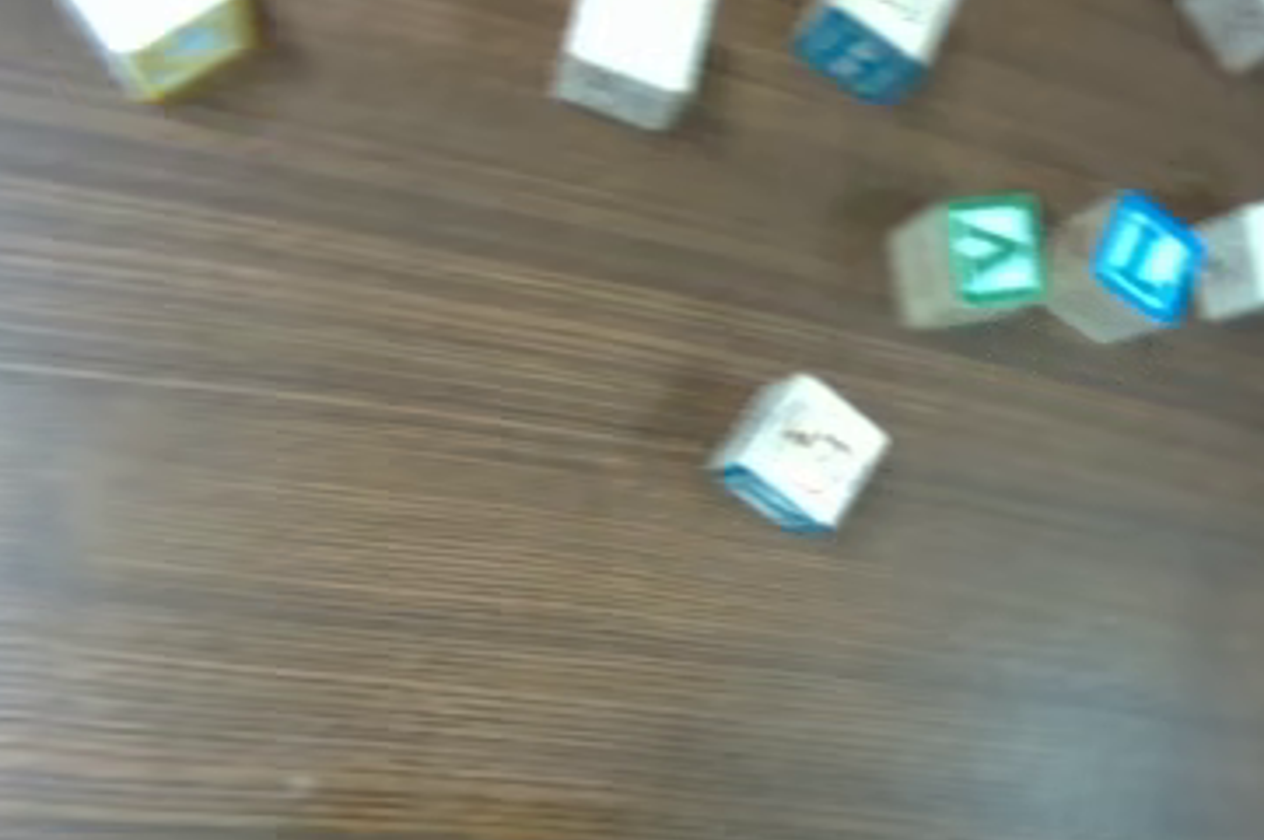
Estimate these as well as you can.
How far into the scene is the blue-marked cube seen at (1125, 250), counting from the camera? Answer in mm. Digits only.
326

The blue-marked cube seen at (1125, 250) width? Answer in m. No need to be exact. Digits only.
0.04

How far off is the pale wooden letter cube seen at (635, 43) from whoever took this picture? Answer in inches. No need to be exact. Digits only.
11

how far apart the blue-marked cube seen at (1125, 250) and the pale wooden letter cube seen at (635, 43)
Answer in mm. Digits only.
149

